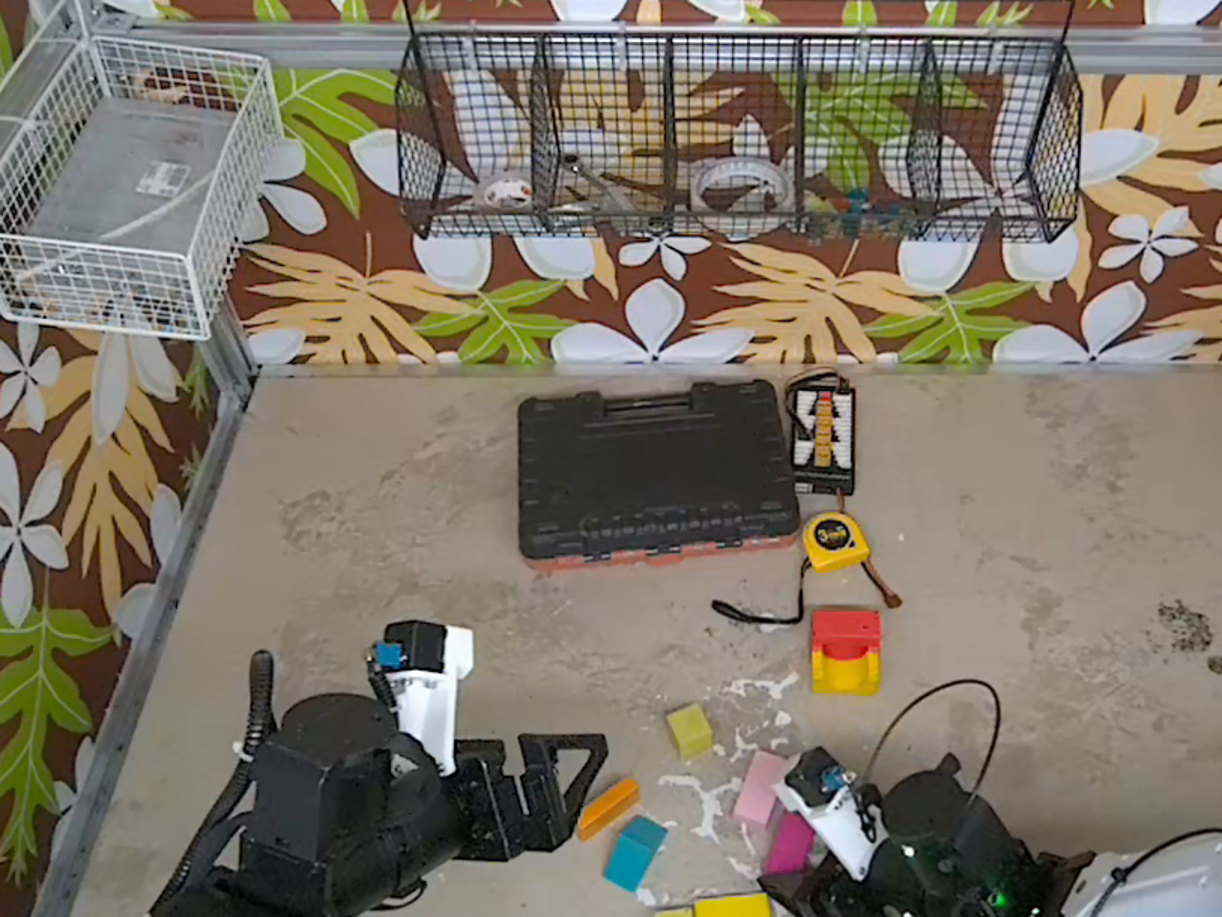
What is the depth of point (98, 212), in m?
0.85
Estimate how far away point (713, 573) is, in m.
1.05
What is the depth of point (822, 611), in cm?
102.4
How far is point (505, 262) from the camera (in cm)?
115.8
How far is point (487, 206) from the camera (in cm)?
96.1
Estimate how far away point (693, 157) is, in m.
1.01
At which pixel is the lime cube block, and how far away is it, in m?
(689, 726), 0.935 m
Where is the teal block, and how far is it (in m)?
(636, 841), 0.878 m
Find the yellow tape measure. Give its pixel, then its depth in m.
(834, 540), 1.049 m
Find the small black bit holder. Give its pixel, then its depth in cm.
(822, 418), 116.1 cm
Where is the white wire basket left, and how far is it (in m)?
(113, 181), 0.873 m
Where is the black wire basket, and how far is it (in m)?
(544, 118), 0.988 m
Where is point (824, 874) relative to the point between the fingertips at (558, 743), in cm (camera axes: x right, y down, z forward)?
18.4, 10.5, 4.8
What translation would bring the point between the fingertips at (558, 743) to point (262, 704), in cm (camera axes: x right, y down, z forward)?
-12.0, -6.6, -19.5
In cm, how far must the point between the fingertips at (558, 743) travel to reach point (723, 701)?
26.1
